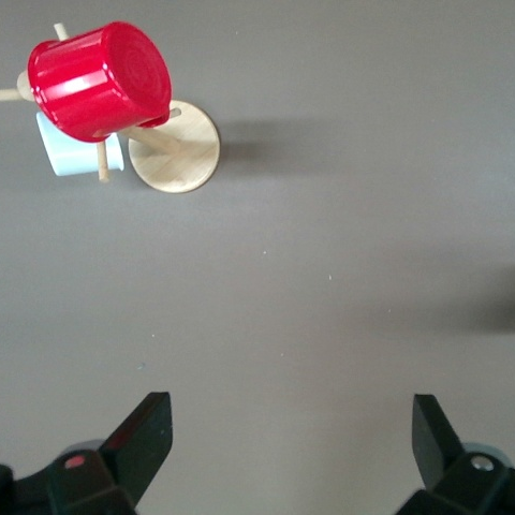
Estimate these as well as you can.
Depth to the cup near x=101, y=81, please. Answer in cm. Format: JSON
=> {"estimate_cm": 27.7}
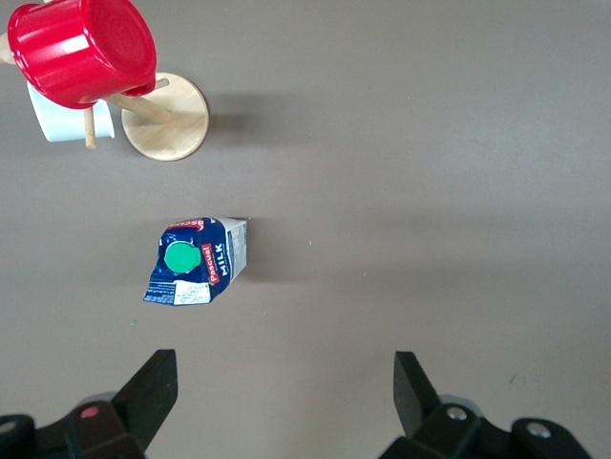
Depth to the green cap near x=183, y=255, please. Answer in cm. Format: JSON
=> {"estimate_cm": 37.7}
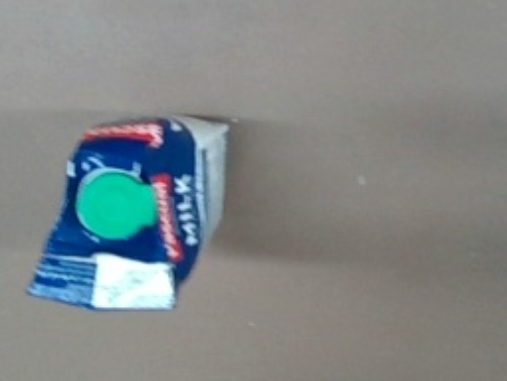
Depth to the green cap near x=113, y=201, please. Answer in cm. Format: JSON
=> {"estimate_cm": 35.8}
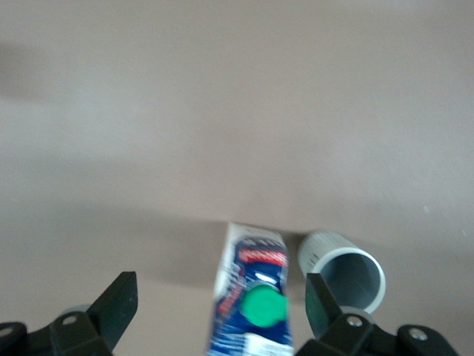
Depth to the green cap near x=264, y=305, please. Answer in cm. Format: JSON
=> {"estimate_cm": 21.9}
